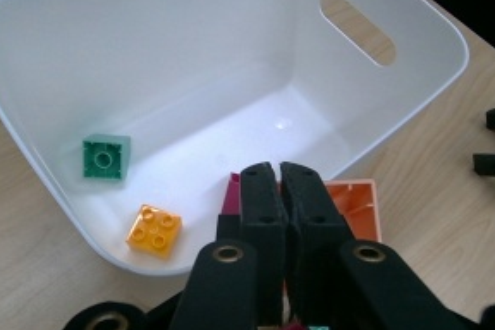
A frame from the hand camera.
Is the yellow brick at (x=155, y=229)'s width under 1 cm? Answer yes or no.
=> no
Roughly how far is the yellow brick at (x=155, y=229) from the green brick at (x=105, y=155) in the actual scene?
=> 7.4 cm
